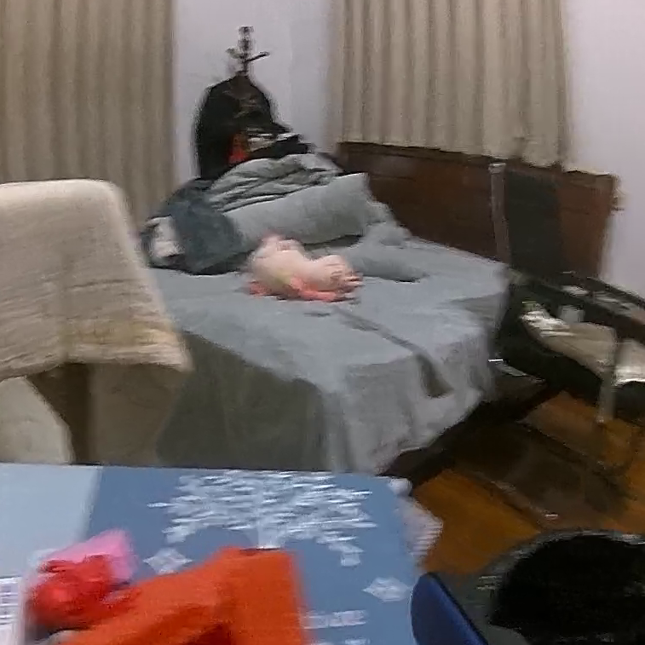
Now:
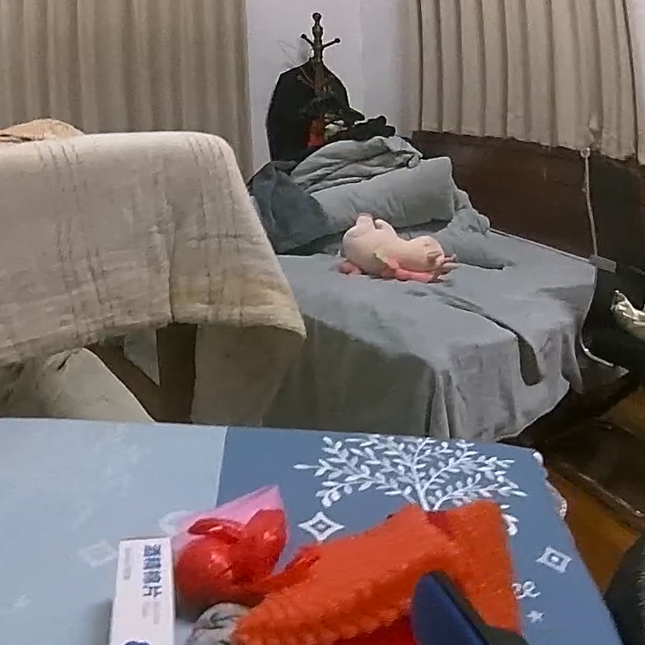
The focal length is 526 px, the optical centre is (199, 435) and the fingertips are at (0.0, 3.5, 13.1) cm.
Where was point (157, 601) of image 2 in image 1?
[7, 629]
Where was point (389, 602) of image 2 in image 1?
[164, 638]
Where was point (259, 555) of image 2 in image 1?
[85, 593]
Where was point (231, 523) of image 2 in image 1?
[70, 565]
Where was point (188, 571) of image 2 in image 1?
[38, 603]
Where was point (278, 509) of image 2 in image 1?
[108, 552]
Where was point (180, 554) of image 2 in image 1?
[31, 589]
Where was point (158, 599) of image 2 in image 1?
[7, 627]
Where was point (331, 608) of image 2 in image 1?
[119, 641]
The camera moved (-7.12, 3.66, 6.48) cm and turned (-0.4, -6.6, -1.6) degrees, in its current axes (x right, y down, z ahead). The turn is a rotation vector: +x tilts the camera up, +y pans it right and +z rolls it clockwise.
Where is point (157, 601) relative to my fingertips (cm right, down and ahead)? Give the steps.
In image 1: (7, 629)
Lens distortion: too large to triangulate
Depth ≈ 25.6 cm
Right of the camera ≈ -2.1 cm
Down from the camera ≈ 8.4 cm
Offset = (right, down, depth) - fingertips = (-2.1, 8.4, 25.6) - (0.0, 3.5, 13.1) = (-2.1, 4.9, 12.5) cm
Between the fingers? no
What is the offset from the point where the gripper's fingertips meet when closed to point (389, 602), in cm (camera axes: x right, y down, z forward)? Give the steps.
In image 1: (164, 638)
Lens distortion: too large to triangulate
Depth ≈ 20.0 cm
Right of the camera ≈ 7.9 cm
Down from the camera ≈ 7.0 cm
Offset = (right, down, depth) - fingertips = (7.9, 7.0, 20.0) - (0.0, 3.5, 13.1) = (7.9, 3.5, 6.9) cm
Between the fingers? no
